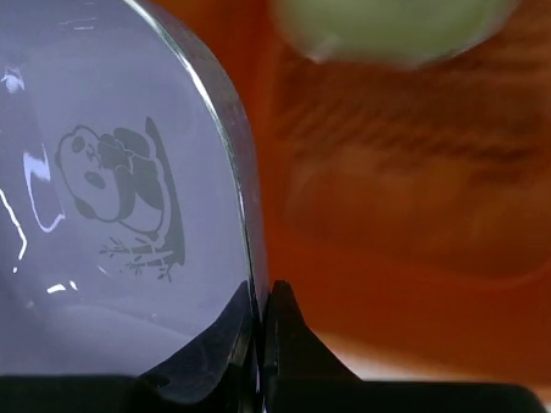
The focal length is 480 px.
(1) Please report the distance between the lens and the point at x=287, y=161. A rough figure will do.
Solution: 15 inches from the camera.
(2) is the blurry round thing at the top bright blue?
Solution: no, it's a pale green.
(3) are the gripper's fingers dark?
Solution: yes, they're black
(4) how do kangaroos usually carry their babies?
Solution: kangaroo mothers carry their joeys in a pouch on their belly.
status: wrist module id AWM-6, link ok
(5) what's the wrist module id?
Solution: the wrist module id is AWM-6.
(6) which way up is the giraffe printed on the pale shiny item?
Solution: the printed animal is actually a panda, not a giraffe.
